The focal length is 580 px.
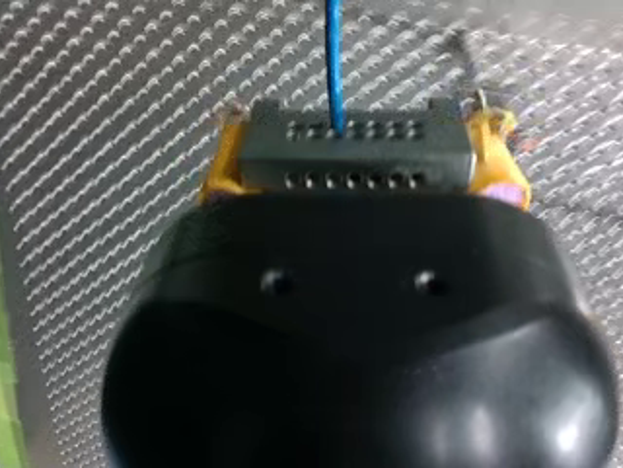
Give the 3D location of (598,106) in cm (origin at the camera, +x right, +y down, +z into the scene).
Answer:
(20.8, -9.2, 41.8)

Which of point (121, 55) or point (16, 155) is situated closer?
point (121, 55)

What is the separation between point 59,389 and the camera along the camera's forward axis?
66.5 cm

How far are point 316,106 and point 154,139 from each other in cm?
13.7

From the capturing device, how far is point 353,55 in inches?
16.65

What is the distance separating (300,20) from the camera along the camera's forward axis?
41.5 centimetres

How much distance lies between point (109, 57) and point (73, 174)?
0.375ft

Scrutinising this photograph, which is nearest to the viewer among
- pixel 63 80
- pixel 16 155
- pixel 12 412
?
pixel 63 80

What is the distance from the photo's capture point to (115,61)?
44.9 centimetres

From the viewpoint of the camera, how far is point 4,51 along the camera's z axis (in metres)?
0.46

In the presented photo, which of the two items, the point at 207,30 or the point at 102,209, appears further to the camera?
the point at 102,209

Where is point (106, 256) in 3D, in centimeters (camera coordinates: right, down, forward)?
(-19.2, 2.1, 55.4)

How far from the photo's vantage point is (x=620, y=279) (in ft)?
1.62

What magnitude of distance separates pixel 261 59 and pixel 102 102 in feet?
0.45

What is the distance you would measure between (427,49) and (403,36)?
0.063 feet

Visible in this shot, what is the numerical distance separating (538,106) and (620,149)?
7.3 cm

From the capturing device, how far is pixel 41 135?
49.3 centimetres

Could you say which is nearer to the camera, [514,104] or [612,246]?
[514,104]

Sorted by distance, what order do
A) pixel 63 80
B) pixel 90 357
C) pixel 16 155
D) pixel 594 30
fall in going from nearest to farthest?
1. pixel 594 30
2. pixel 63 80
3. pixel 16 155
4. pixel 90 357

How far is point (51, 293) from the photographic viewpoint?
588 millimetres

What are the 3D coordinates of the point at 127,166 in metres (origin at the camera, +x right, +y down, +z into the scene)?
(-0.154, -0.056, 0.498)

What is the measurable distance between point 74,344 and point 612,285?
529 mm

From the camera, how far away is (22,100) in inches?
18.80
